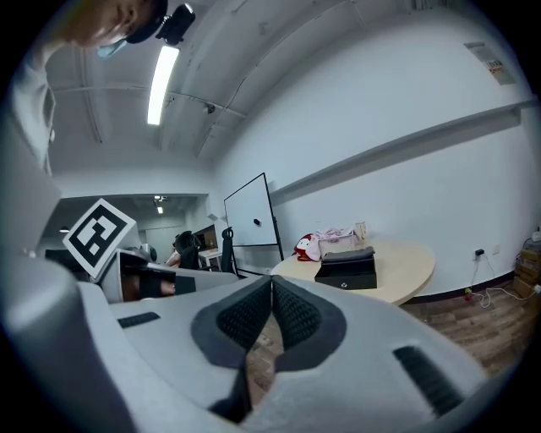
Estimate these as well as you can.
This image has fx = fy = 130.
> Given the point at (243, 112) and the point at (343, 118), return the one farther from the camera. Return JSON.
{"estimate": "point at (243, 112)"}
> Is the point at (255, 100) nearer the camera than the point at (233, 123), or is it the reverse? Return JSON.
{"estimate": "point at (255, 100)"}
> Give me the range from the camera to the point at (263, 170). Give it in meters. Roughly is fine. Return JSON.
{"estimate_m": 1.8}
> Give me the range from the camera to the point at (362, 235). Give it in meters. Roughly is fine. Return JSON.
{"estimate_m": 0.9}
